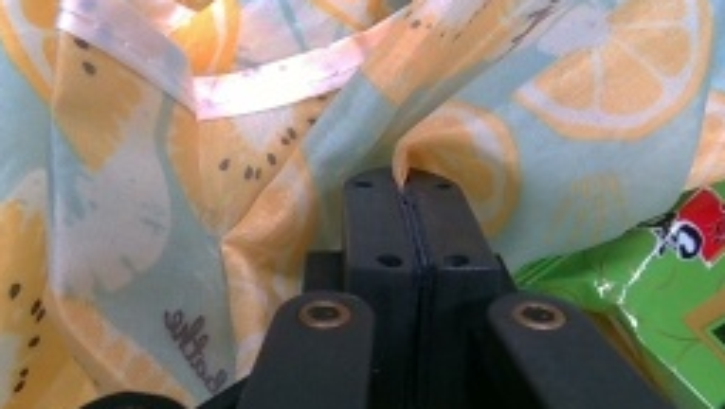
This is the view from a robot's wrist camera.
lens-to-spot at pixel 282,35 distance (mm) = 99
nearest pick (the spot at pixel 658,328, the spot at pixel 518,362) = spot at pixel 518,362
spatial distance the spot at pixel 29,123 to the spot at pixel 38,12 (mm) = 16
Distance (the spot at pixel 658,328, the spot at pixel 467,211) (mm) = 42
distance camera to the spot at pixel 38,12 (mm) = 88
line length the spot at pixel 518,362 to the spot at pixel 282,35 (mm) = 63
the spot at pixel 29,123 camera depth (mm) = 88
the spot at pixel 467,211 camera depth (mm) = 86
